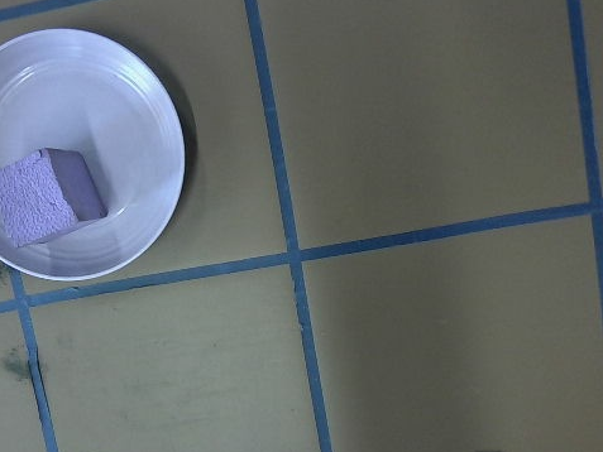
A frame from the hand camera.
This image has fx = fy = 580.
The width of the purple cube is 7.7 cm.
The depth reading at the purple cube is 42.4 cm.
